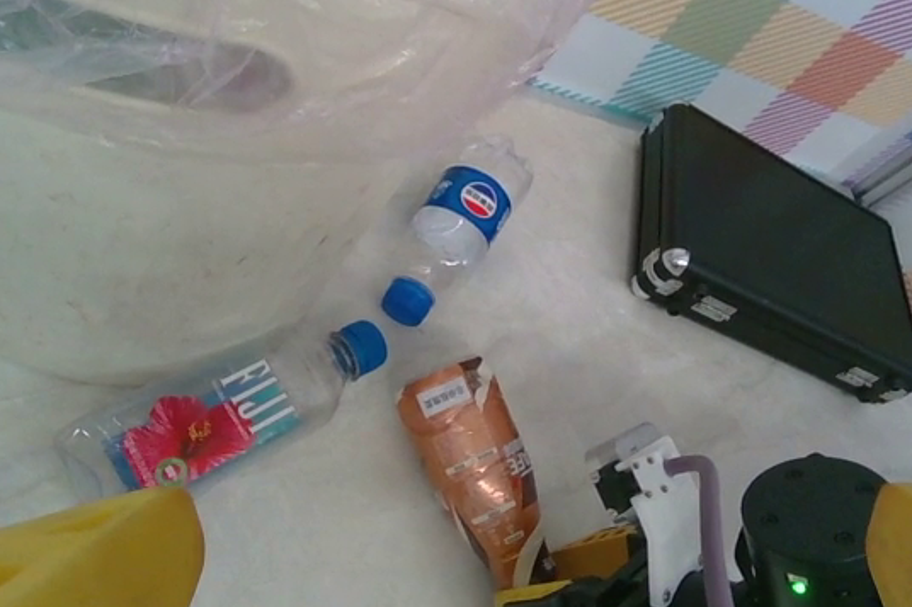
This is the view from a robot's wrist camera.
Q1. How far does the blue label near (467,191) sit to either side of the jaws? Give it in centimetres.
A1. Probably 4 cm left.

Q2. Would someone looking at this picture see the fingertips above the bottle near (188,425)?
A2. No.

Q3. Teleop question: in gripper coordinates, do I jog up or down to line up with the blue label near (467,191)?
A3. You'd move down.

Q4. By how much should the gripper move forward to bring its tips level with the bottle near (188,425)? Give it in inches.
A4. Looks like 7 in.

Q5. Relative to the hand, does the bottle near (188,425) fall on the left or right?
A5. Left!

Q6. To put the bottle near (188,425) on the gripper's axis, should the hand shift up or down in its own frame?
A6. Move the gripper down.

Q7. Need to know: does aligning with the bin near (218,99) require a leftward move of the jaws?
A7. Yes

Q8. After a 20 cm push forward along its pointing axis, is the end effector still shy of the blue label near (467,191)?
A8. Yes

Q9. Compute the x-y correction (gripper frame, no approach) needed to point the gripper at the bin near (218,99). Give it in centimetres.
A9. You'd move 8 cm left and 4 cm up.

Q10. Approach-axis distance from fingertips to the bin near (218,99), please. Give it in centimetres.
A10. 10 cm forward.

